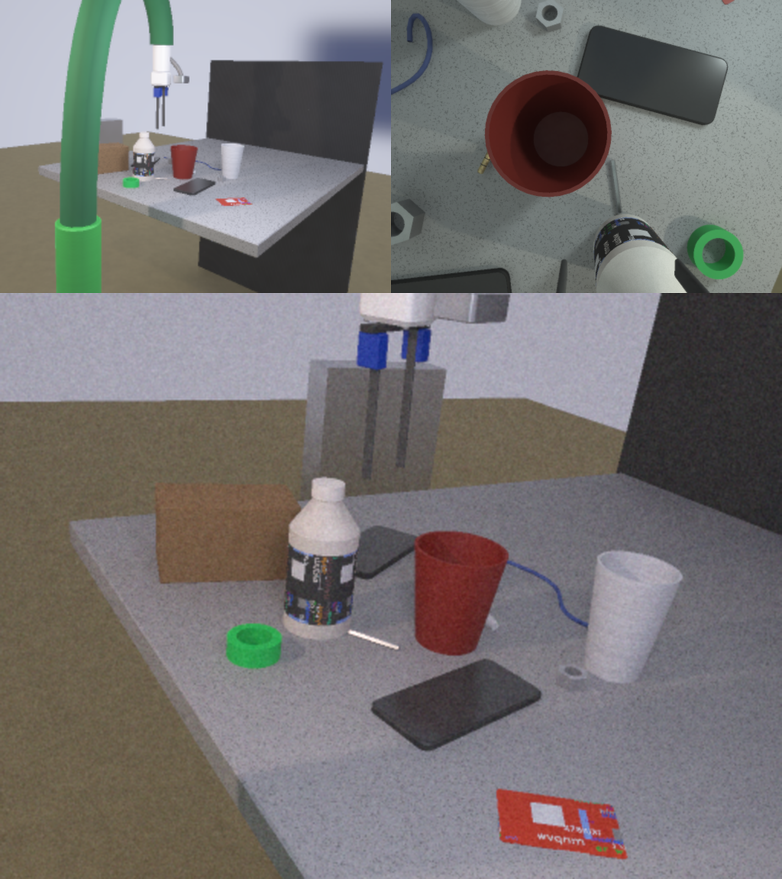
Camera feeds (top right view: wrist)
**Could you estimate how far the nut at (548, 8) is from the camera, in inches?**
roughly 11.6 in

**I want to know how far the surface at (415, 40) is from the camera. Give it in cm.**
roughly 30.2 cm

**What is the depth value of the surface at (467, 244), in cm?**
roughly 29.8 cm

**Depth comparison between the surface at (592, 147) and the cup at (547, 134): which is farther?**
the cup at (547, 134)

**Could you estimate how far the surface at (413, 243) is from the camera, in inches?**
roughly 11.8 in

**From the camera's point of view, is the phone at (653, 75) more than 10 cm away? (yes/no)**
yes

